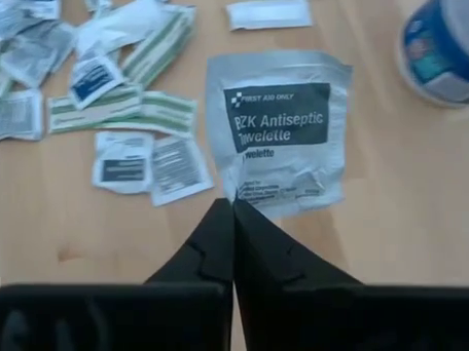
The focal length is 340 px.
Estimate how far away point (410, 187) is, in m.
0.301
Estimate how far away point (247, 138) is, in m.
0.115
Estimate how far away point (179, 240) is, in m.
0.278
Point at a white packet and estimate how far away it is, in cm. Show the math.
Location: (284, 12)
Edge pixels: (229, 17), (310, 11)
Apparent span = √((310 - 229)² + (17 - 11)²) = 81 px
Physical span ≈ 8.4 cm
Distance from the camera = focal length × physical span / apparent span = 340 × 8.4 / 81 = 35.3 cm
